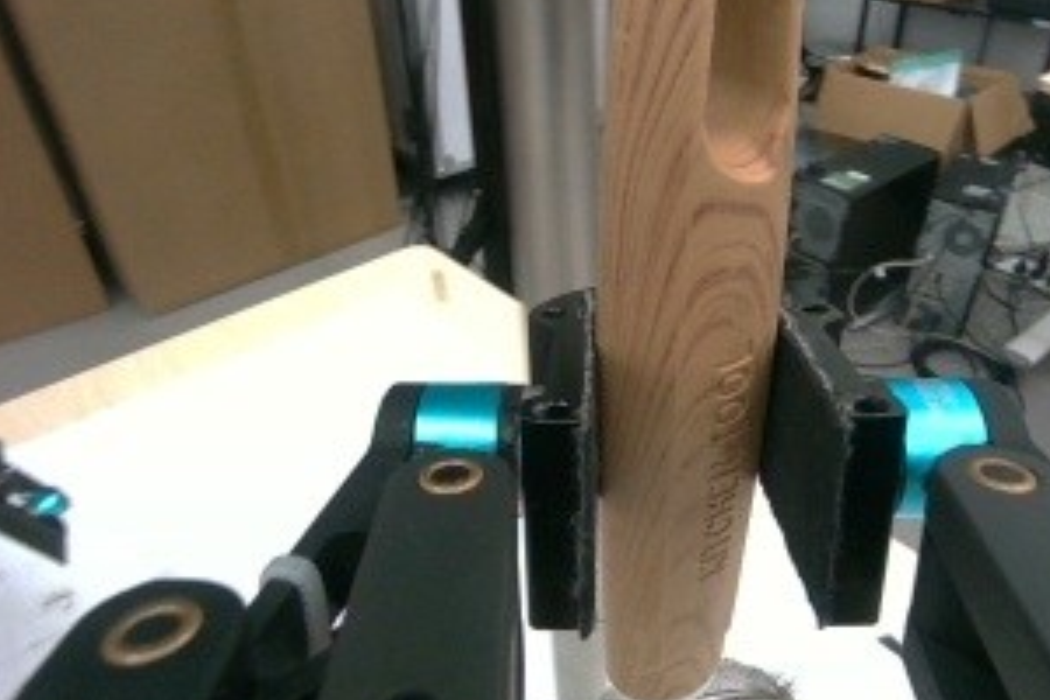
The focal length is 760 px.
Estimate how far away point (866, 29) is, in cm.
314.9
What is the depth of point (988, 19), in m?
2.72
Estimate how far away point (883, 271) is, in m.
1.70
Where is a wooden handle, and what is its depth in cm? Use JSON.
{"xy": [708, 327], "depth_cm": 8.8}
